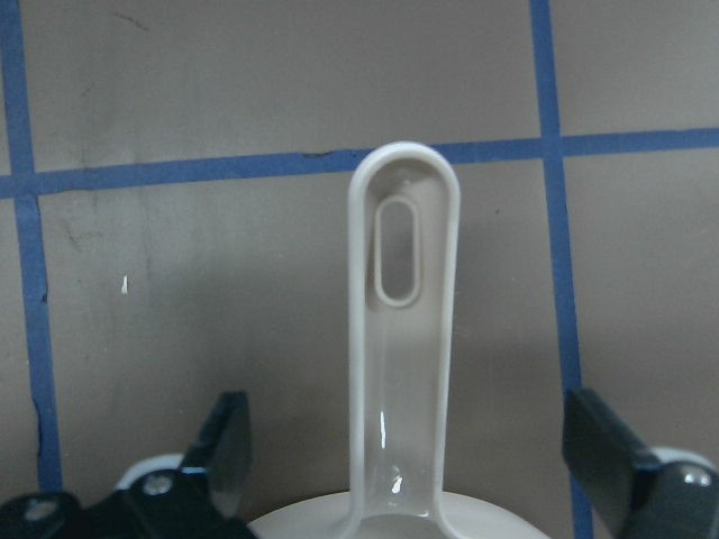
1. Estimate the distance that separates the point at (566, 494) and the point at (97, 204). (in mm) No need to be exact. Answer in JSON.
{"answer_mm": 252}
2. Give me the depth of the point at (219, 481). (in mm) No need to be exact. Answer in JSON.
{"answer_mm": 114}
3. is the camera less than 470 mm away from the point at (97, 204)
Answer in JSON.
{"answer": true}
